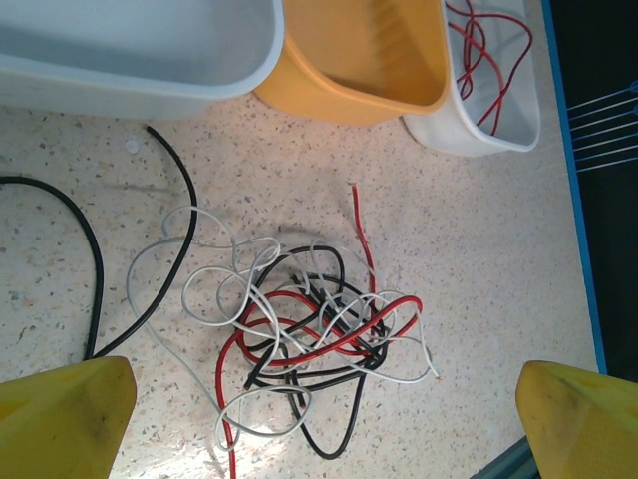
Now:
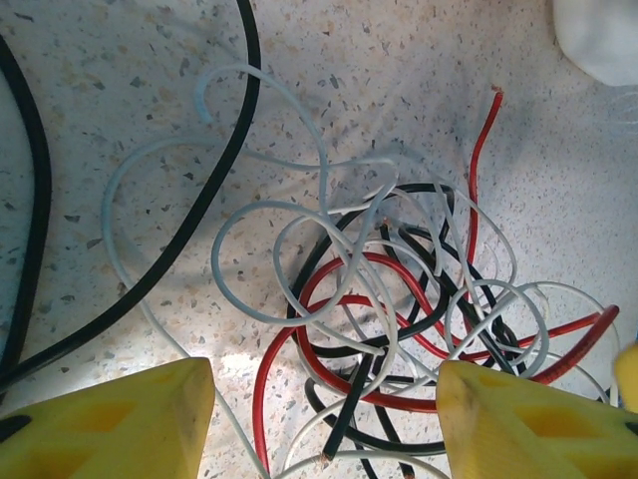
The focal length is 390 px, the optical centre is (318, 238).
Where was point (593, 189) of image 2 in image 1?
[490, 229]
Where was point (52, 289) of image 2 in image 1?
[105, 325]
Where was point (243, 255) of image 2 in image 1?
[204, 301]
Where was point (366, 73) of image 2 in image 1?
[267, 190]
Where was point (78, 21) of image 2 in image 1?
[112, 200]
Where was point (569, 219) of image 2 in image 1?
[470, 254]
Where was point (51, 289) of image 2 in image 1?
[104, 325]
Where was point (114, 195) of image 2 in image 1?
[132, 275]
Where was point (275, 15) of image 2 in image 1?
[207, 174]
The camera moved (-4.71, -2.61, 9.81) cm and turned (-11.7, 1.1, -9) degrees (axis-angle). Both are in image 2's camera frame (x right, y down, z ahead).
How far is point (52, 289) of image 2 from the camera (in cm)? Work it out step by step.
Match in image 1: (105, 325)
Lens distortion: small
With the camera's turn undone = (105, 325) rotated by (11.7, -1.1, 9) degrees = (94, 210)
Shift in y = 210 - 289 = -79 px
Pixels from centre = 210 - 238 = -28 px
Depth = (focal length * move down - pixels from centre * move ahead) / shift = (390 * (-2.61) - (-28) * 9.81) / (-79) = (-1017.9 - (-274.68)) / (-79) = -743.22 / (-79) = 9.4 cm
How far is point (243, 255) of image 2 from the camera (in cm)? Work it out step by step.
Match in image 1: (204, 301)
Lens distortion: small
With the camera's turn undone = (204, 301) rotated by (11.7, -1.1, 9) degrees = (194, 202)
Shift in y = 202 - 255 = -53 px
Pixels from centre = 202 - 238 = -36 px
Depth = (focal length * move down - pixels from centre * move ahead) / shift = (390 * (-2.61) - (-36) * 9.81) / (-53) = (-1017.9 - (-353.16)) / (-53) = -664.74 / (-53) = 12.5 cm
